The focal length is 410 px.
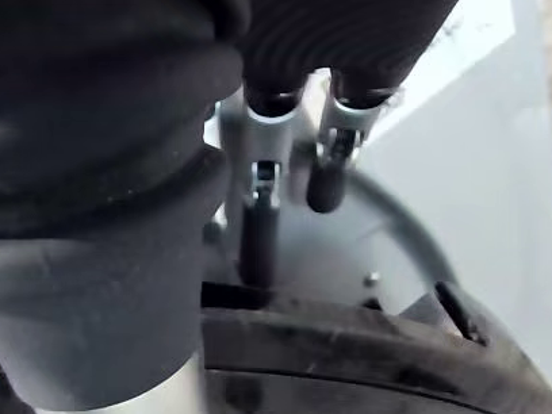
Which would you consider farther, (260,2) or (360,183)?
(360,183)

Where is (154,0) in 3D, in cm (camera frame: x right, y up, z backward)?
(-1.3, 2.2, -4.4)

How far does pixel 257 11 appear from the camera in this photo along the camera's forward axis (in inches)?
2.58

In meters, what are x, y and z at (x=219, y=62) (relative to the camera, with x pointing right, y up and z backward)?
(-0.008, 0.020, -0.059)

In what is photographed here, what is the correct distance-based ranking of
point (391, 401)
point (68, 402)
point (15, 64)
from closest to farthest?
point (15, 64), point (68, 402), point (391, 401)

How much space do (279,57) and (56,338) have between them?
0.063 meters

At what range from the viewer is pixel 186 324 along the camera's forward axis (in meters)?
0.066

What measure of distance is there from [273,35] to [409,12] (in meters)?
0.022

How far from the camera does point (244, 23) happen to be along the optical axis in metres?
0.057

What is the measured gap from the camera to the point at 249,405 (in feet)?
0.306

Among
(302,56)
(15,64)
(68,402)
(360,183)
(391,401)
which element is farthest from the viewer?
(360,183)

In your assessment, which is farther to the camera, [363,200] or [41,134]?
[363,200]

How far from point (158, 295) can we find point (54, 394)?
0.93 inches

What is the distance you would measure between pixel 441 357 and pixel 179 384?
6.8 centimetres

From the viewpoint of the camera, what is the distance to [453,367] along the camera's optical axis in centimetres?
10.6

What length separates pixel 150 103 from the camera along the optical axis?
5.0 cm

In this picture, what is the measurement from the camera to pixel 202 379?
7.8cm

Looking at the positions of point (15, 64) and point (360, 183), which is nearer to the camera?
point (15, 64)

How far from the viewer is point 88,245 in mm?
53

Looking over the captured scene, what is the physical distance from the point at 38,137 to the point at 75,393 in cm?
4.1

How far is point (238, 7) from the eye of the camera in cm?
5.4

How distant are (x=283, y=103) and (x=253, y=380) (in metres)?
0.069

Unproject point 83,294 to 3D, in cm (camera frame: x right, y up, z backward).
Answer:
(-2.7, -1.2, -5.5)
